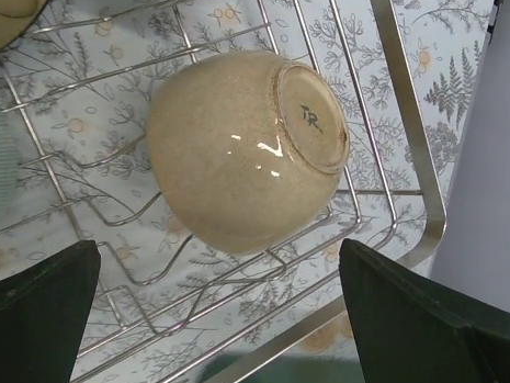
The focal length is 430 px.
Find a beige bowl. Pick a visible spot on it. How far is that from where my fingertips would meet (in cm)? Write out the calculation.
Where the fingertips would meet: at (217, 249), depth ≈ 14.9 cm
Beige bowl: at (247, 133), depth ≈ 19.4 cm
Ahead = object depth − fingertip depth = 19.4 − 14.9 = 4.5 cm
Right of the fingertips ≈ 1.3 cm
Down from the fingertips ≈ -4.6 cm
Distance = √(ahead² + right² + down²) = √(4.5² + 1.3² + (-4.6)²) = 6.6 cm
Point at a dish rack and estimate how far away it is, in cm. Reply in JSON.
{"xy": [157, 320], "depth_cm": 30.5}
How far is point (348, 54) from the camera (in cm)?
32.6
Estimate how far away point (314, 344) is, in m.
0.358
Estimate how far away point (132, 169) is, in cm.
29.1
